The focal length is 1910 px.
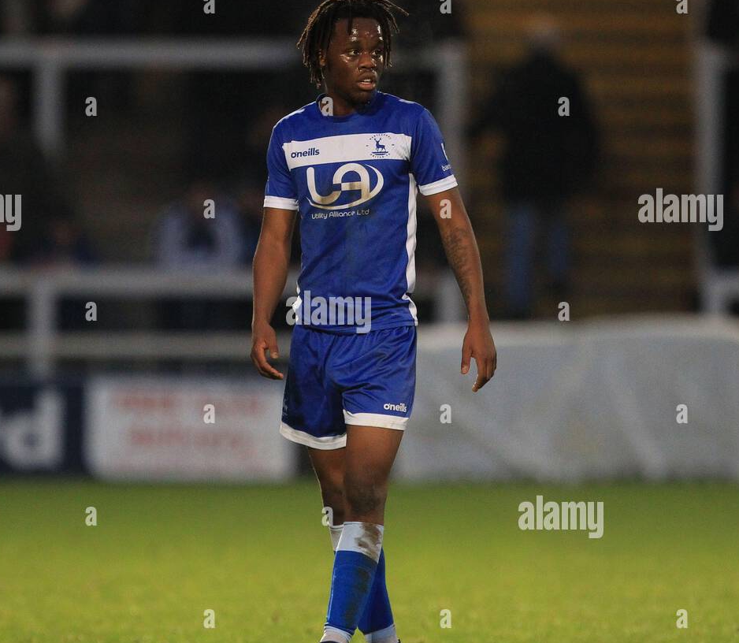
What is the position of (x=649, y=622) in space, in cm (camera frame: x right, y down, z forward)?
(114, 123, 779)

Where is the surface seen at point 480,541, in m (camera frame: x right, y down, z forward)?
(0.63, 1.24, 10.79)

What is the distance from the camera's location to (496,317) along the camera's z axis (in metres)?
14.8

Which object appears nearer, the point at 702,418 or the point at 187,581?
the point at 187,581

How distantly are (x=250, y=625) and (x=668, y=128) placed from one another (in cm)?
985

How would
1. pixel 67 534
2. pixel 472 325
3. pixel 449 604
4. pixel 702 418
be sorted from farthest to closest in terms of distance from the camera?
1. pixel 702 418
2. pixel 67 534
3. pixel 449 604
4. pixel 472 325

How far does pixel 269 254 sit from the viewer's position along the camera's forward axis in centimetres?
637

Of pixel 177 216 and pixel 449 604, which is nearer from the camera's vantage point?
pixel 449 604

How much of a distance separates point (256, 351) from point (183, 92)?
9.53 metres

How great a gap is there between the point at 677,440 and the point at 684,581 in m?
4.75

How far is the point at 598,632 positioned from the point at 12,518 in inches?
215

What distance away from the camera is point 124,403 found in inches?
569

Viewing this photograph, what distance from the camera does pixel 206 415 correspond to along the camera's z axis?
47.0 ft

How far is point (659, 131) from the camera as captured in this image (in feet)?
54.3

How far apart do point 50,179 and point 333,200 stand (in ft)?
28.4

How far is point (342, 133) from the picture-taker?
621 cm

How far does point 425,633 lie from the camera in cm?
750

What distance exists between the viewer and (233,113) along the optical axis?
15092mm

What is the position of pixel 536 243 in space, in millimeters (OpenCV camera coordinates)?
(1299, -605, 14924)

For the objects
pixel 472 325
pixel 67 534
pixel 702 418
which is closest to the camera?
pixel 472 325

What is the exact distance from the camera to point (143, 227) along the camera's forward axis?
1573cm

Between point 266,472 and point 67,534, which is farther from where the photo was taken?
point 266,472

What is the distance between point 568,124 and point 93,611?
7.51 m
